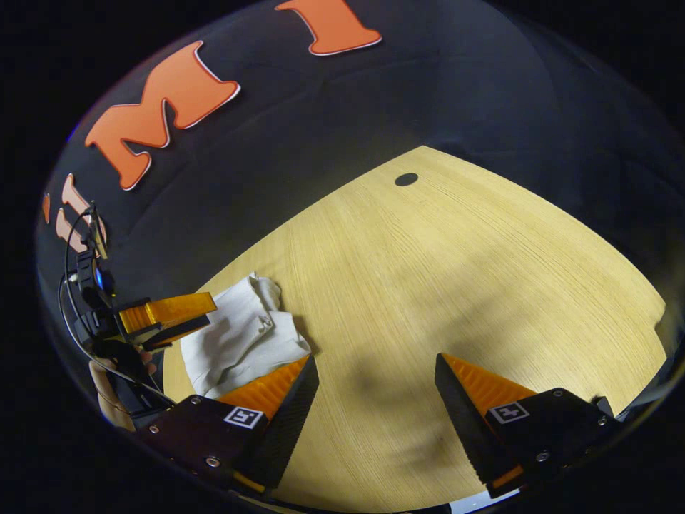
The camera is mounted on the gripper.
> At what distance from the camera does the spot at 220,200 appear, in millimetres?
506
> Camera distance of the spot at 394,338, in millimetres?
254
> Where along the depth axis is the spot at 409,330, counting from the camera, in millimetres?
250
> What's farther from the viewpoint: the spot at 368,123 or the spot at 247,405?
spot at 368,123
